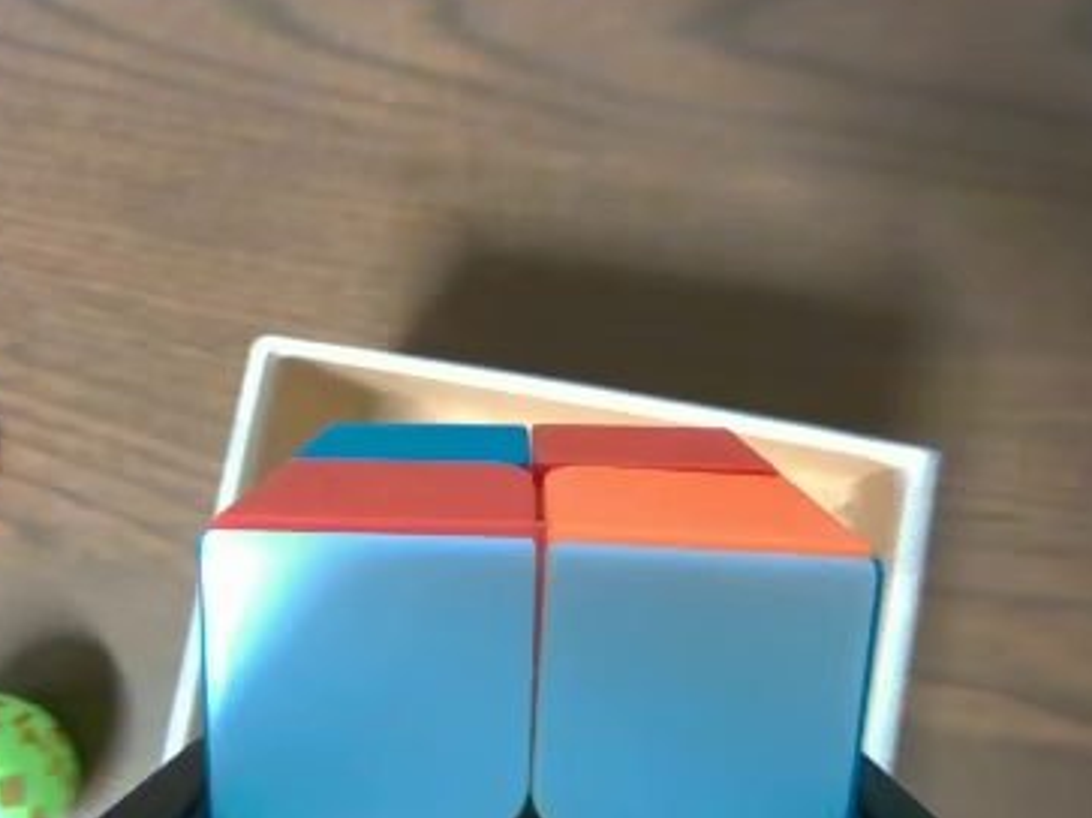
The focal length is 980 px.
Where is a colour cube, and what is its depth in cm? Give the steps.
Position in the image: (542, 618)
Opposite edges: (209, 708), (861, 708)
Size in the image = 861 - 209 = 652 px
Real size ≈ 4.9 cm
Depth = focal length · real size / size in the image = 980 · 4.9 / 652 = 7.4 cm
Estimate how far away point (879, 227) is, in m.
0.352
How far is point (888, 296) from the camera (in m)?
0.349
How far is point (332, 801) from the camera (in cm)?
7.5
